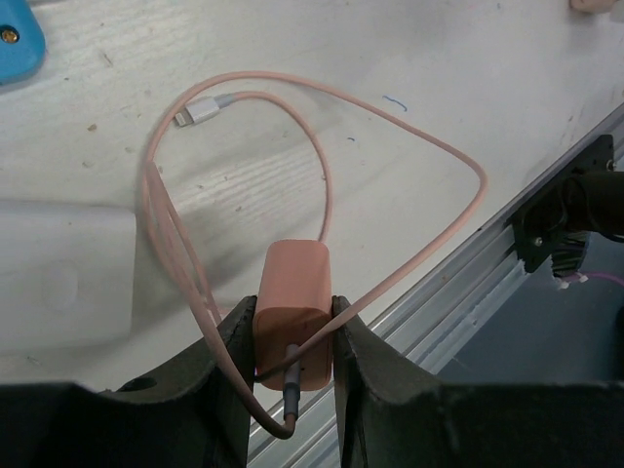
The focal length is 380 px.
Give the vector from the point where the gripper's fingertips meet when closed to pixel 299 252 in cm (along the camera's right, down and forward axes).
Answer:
(0.1, -1.8, 0.4)

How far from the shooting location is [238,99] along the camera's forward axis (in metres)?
0.193

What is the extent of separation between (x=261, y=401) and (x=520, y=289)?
0.289 m

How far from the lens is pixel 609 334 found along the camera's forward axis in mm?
564

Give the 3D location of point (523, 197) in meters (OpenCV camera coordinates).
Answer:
(0.197, -0.038, 0.363)

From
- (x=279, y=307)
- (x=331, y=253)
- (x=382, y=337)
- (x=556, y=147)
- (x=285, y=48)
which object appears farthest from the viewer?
(x=556, y=147)

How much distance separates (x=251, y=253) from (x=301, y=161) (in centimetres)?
6.0

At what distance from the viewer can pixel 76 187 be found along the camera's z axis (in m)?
0.160

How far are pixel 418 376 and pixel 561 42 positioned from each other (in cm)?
41.0

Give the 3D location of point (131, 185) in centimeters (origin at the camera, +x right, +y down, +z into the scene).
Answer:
(-8.5, -2.3, 17.2)

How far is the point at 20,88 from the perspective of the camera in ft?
0.472

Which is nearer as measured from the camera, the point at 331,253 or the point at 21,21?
the point at 21,21

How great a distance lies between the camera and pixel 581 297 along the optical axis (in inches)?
18.99

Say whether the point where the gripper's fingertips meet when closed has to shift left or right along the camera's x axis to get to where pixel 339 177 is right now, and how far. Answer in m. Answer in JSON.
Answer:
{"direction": "right", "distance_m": 0.022}

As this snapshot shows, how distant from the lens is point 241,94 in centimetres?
19.3

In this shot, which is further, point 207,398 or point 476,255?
point 476,255

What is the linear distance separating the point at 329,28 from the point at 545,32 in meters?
0.243

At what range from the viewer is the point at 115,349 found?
0.593ft

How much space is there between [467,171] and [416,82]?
0.090 metres

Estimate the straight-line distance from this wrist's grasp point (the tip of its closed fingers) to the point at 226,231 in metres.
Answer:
0.073

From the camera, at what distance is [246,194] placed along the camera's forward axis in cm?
20.4

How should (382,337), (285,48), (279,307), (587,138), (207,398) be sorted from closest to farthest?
(207,398), (279,307), (285,48), (382,337), (587,138)

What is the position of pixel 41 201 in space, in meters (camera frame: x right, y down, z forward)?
(-0.113, -0.015, 0.154)

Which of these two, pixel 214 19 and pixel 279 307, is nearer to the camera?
pixel 279 307

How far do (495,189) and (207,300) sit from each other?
26.9 centimetres

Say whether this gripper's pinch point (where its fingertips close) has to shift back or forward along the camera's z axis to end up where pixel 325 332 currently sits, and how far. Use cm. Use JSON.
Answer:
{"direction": "back", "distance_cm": 2.9}

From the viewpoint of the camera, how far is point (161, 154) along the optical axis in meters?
0.177
